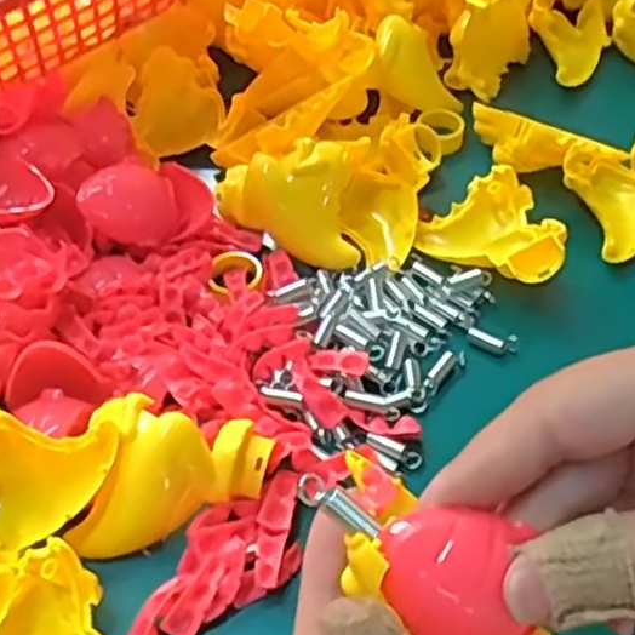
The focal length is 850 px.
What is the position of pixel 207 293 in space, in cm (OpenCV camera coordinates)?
(-4.8, -1.0, 37.3)

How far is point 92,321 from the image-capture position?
1.169 ft

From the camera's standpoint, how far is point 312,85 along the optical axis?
436 millimetres

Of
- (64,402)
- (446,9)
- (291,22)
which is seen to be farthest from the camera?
(446,9)

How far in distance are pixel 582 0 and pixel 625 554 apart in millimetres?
413

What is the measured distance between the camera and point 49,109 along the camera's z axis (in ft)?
1.324

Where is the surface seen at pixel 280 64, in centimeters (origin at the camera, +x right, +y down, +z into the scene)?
(-1.9, -12.7, 43.4)

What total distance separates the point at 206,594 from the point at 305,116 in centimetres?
22.1

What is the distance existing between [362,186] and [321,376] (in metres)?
0.121

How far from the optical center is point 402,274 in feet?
1.268

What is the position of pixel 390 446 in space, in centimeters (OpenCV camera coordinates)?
(2.8, 5.0, 32.6)

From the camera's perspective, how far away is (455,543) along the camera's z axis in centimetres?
19.8

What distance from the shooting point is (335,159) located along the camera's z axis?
1.265ft

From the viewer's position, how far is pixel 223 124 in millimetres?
456

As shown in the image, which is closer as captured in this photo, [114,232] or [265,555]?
[265,555]

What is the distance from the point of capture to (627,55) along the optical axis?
49.2 cm

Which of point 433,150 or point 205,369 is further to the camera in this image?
point 433,150

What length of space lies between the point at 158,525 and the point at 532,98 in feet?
1.044

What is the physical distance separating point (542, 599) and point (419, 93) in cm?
32.7

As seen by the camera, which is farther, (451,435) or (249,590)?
(451,435)

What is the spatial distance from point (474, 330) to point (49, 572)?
19.6cm

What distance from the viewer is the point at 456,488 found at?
19.7 cm

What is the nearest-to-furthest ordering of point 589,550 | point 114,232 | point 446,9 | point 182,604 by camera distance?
point 589,550 → point 182,604 → point 114,232 → point 446,9
